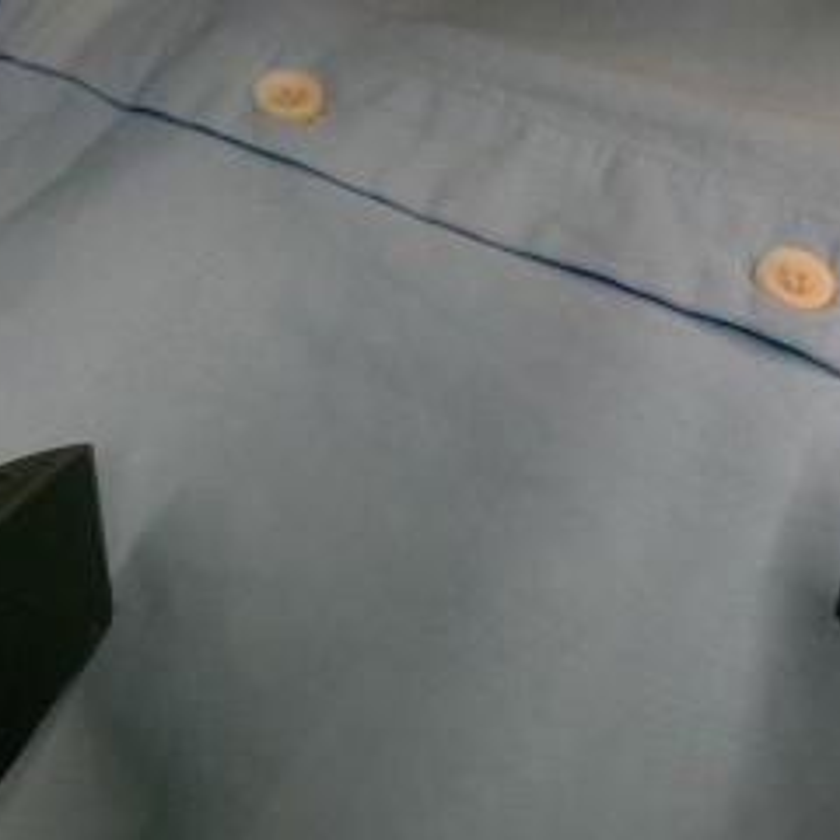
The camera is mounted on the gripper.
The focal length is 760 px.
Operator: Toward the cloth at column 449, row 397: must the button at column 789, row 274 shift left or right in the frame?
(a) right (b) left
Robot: (b) left
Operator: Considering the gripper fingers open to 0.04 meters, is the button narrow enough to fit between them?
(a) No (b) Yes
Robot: (b) Yes
